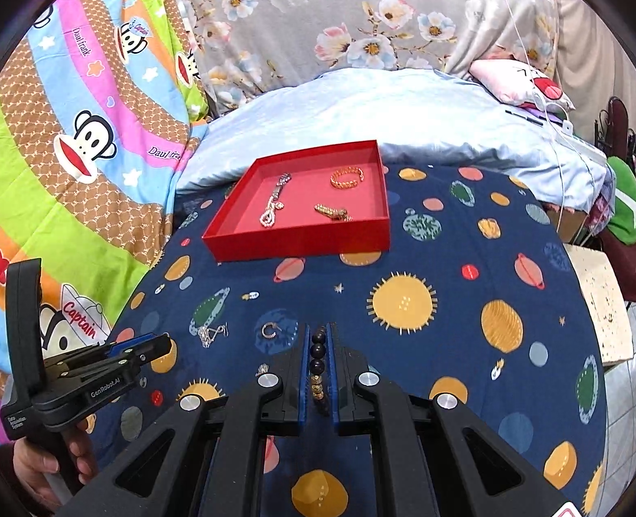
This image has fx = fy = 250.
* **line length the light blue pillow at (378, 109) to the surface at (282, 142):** 29 centimeters.
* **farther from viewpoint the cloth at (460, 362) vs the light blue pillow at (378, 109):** The light blue pillow.
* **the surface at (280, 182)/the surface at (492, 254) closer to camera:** The surface at (492, 254).
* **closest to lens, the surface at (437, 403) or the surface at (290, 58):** The surface at (437, 403).
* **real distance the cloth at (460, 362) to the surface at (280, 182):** 40 centimeters.
